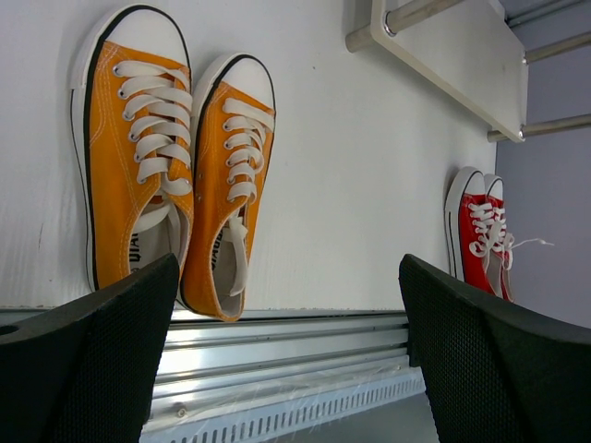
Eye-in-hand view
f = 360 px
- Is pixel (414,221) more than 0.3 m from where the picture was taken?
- Yes
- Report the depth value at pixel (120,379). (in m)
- 0.100 m
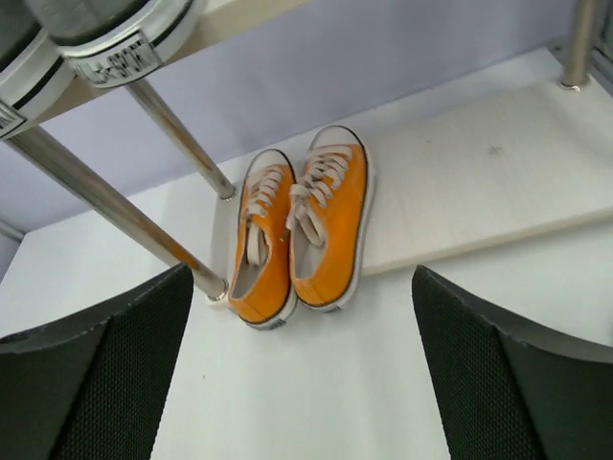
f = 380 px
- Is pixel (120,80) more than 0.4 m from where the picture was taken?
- No
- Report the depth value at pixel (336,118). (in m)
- 0.641 m
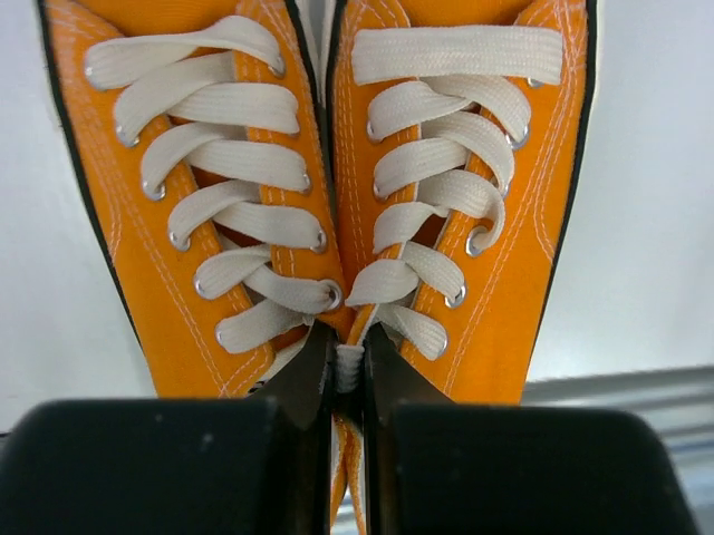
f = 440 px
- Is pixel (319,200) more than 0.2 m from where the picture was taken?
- No
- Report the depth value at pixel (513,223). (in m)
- 0.127 m
